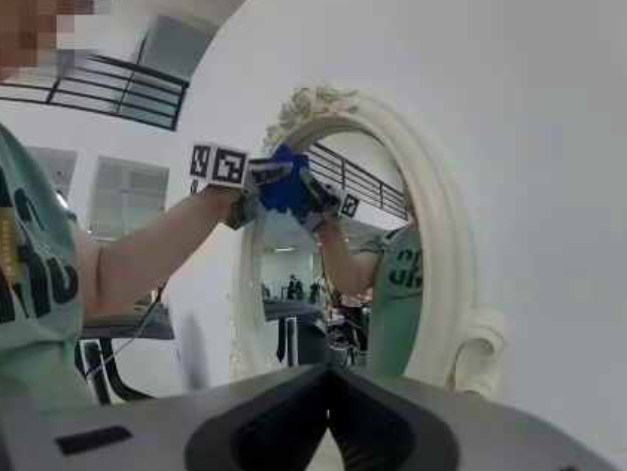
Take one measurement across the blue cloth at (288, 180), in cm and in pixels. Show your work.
Real span ~ 12.9 cm
Opposite edges: (277, 210), (298, 154)
Apparent span = sqrt((298 - 277)**2 + (210 - 154)**2) = 60 px
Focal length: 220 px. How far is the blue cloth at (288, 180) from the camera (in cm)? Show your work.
Depth = focal length * real span / apparent span = 220 * 12.9 / 60 = 47.3 cm
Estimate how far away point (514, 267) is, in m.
0.198
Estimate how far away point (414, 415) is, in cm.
6.1
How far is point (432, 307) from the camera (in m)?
0.228
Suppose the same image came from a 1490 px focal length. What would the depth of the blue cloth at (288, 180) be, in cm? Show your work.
Depth = focal length * real span / apparent span = 1490 * 12.9 / 60 = 320.4 cm
